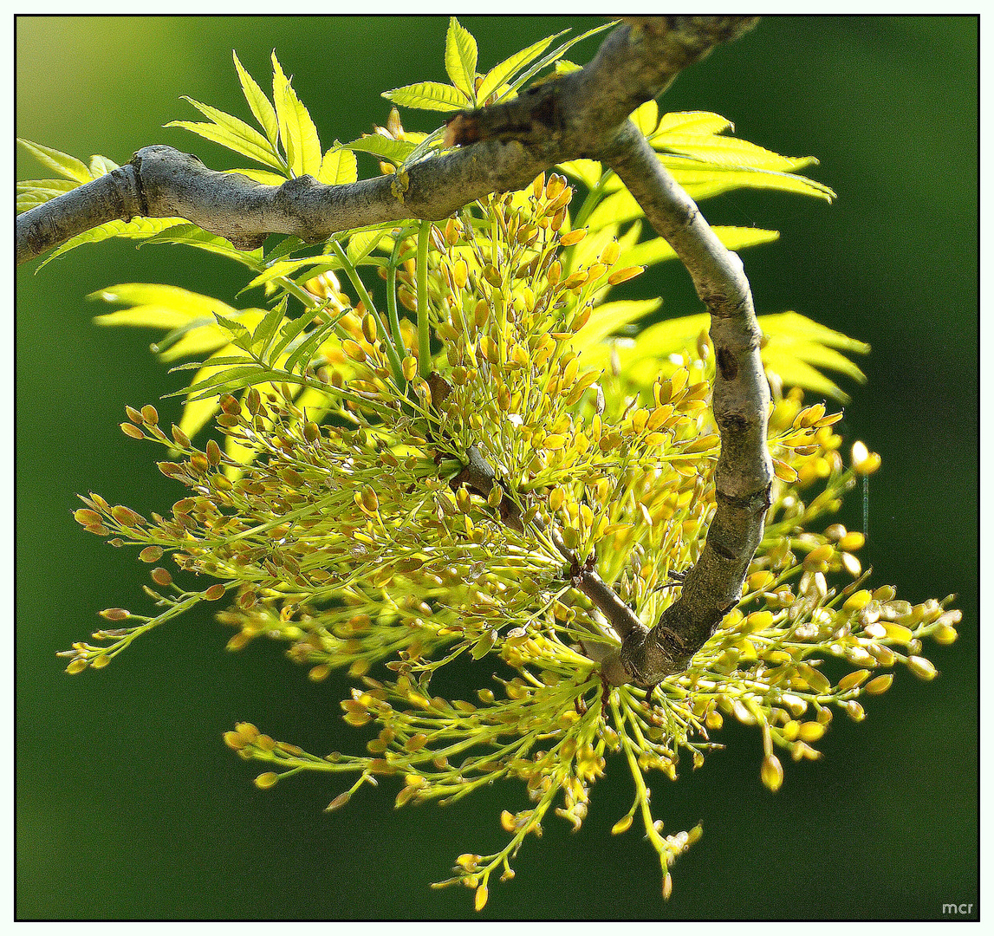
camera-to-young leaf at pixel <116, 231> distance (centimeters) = 22.3
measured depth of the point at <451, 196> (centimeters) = 17.8
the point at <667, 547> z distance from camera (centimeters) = 26.0
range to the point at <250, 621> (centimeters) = 25.7
